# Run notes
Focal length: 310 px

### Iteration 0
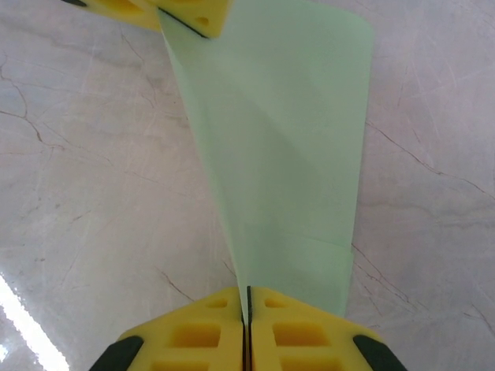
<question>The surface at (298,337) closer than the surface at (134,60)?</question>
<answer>Yes</answer>
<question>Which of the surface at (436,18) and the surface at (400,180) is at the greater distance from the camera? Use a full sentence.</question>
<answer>Of the two, the surface at (436,18) and the surface at (400,180), the farther is the surface at (436,18).</answer>
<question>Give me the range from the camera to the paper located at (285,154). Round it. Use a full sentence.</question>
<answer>From the viewpoint of this photo, the paper located at (285,154) is 0.12 m away.</answer>
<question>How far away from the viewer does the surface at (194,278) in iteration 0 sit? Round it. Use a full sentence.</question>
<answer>Along the camera's viewing axis, the surface at (194,278) in iteration 0 is 0.11 m out.</answer>
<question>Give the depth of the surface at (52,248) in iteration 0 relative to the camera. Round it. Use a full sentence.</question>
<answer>The scene depth at the surface at (52,248) in iteration 0 is 0.11 m.</answer>

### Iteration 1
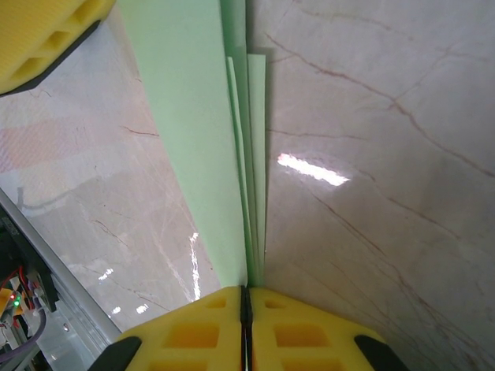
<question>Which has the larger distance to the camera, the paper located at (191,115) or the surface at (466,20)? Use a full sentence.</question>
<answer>For the paper located at (191,115) versus the surface at (466,20), the deeper object is the paper located at (191,115).</answer>
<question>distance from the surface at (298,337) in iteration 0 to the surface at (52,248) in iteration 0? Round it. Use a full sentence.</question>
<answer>A straight line from the surface at (298,337) in iteration 0 to the surface at (52,248) in iteration 0 would be 0.09 m long.</answer>
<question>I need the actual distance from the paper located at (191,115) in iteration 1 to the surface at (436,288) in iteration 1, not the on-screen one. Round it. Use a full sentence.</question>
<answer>The paper located at (191,115) in iteration 1 and the surface at (436,288) in iteration 1 sit about 0.07 m from each other.</answer>
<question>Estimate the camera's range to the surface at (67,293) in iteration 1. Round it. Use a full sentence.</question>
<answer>Relative to the camera, the surface at (67,293) in iteration 1 sits at a depth of 0.30 m.</answer>
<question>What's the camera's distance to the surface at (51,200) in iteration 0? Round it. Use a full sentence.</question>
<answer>The range from the camera to the surface at (51,200) in iteration 0 is 0.11 m.</answer>
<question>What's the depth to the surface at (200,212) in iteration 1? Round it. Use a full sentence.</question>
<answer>Looking through the camera, the surface at (200,212) in iteration 1 is about 0.09 m away.</answer>
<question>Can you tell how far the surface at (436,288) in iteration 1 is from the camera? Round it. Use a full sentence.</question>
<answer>In camera coordinates, the surface at (436,288) in iteration 1 has a depth of 0.06 m.</answer>
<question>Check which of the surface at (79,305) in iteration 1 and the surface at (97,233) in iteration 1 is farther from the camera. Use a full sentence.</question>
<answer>Of the surface at (79,305) in iteration 1 and the surface at (97,233) in iteration 1, the one sitting further away is the surface at (79,305) in iteration 1.</answer>
